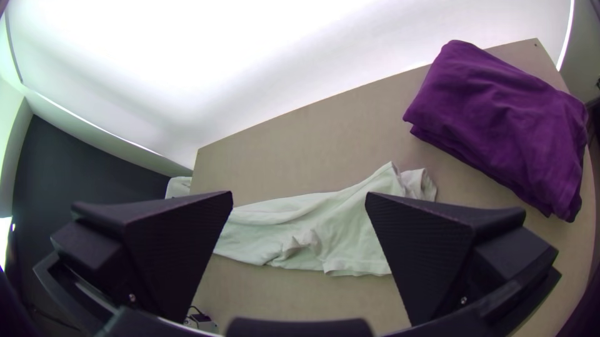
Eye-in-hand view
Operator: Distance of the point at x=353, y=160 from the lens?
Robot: Around 399 millimeters.
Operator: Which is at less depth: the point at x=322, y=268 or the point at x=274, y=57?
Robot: The point at x=322, y=268.
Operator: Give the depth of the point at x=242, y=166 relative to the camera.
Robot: Around 617 millimeters.
